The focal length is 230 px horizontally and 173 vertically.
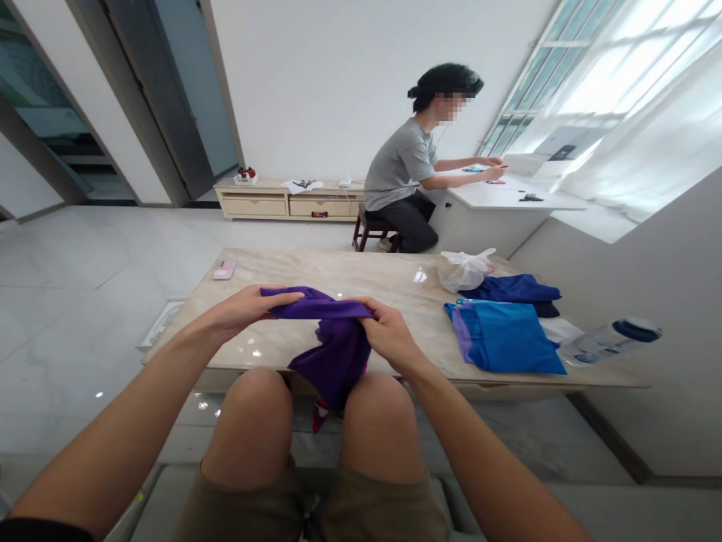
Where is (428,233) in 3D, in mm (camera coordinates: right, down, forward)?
(354, -273, 1401)

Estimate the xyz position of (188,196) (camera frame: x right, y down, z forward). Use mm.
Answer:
(-2109, -1217, 2521)

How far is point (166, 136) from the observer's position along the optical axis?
198.7 centimetres

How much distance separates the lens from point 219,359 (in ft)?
7.938

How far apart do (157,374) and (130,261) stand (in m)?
2.076

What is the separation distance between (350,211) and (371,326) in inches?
82.16

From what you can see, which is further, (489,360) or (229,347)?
(229,347)

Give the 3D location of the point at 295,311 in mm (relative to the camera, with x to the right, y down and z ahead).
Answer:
(-91, 74, 312)

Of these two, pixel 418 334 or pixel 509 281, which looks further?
pixel 509 281

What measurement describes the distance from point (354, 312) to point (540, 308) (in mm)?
842

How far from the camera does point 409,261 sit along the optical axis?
1101mm

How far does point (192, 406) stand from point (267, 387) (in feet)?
2.780

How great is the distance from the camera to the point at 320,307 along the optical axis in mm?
328

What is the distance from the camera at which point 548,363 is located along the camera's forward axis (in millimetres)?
732

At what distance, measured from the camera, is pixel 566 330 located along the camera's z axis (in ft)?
2.798

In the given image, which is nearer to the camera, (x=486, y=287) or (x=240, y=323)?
(x=240, y=323)

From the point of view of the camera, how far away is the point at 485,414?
3.484 feet

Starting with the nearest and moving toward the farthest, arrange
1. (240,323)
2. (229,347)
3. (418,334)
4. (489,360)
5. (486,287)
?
(240,323)
(489,360)
(418,334)
(486,287)
(229,347)

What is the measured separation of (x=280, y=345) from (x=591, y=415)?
4.189 feet

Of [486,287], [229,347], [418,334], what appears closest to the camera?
[418,334]

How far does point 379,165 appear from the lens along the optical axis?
1.292m

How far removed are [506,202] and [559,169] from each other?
4.324ft

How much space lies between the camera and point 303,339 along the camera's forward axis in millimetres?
651
